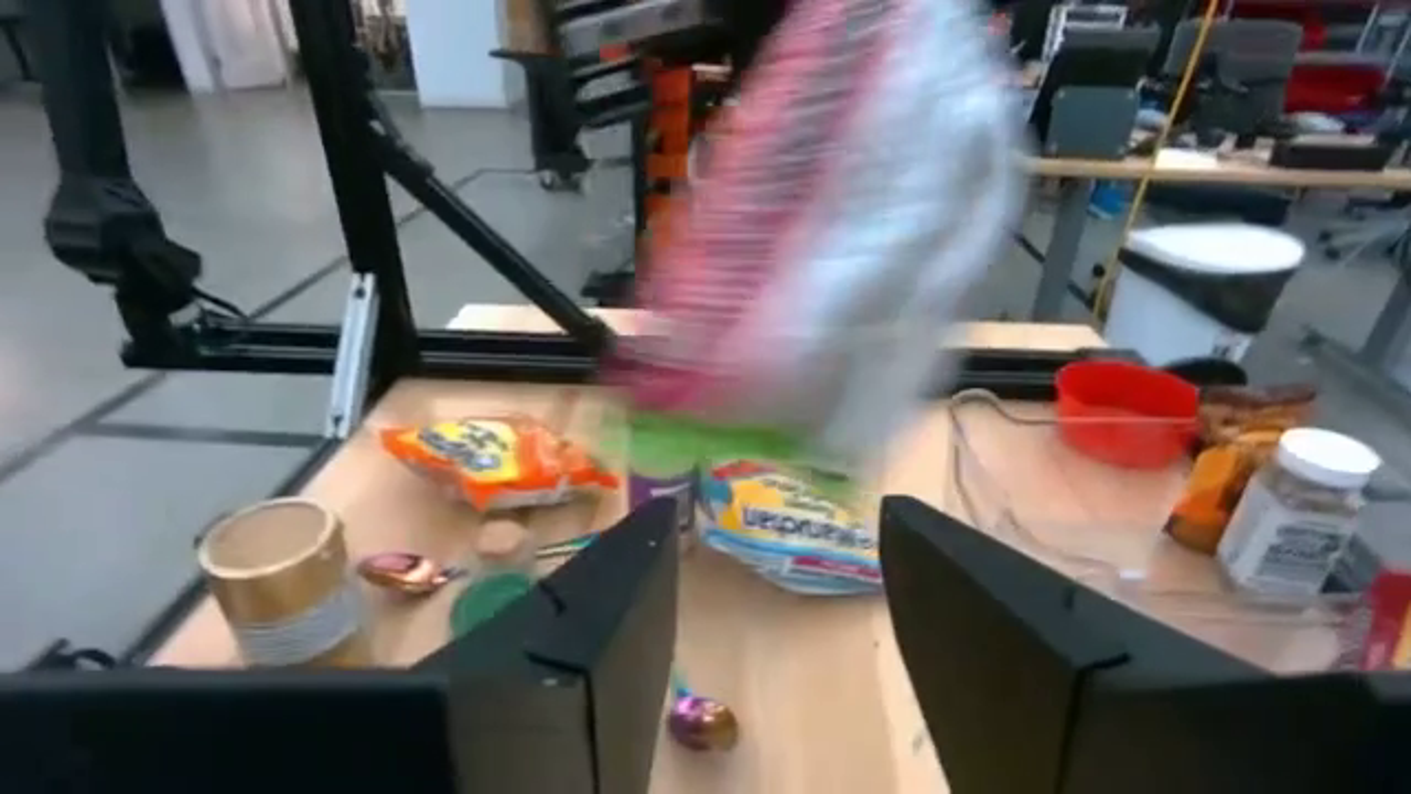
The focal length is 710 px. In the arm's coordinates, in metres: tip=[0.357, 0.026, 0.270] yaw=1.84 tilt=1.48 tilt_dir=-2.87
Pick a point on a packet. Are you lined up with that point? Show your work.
Packet: at (838, 221)
Where the gripper would land if lowered vertically: below the picture
Offset right in the picture ≈ 0.012 m
Offset up in the picture ≈ 0.035 m
Picture right, in the arm's axes = (cos(yaw), sin(yaw)) = (cos(1.84), sin(1.84)) = (-0.266, 0.964)
Picture up, in the arm's axes = (-sin(yaw), cos(yaw)) = (-0.964, -0.266)
Move = offset right · picture right + offset up · picture up = 0.012 · (-0.266, 0.964) + 0.035 · (-0.964, -0.266) = (-0.037, 0.002) m
Goal = tip + move = (0.357, 0.026) + (-0.037, 0.002) = (0.320, 0.028) m
Length of the move = √((-0.037)² + 0.002²) = 0.037 m
Lined up (within 0.02 m)? 0.037 ≥ 0.02, so no
